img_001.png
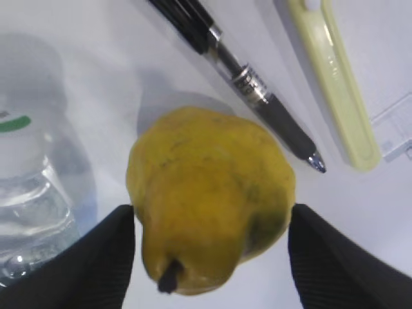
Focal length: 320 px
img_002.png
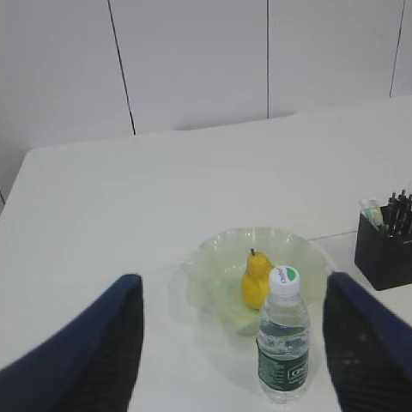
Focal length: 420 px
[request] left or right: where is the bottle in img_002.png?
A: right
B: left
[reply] A
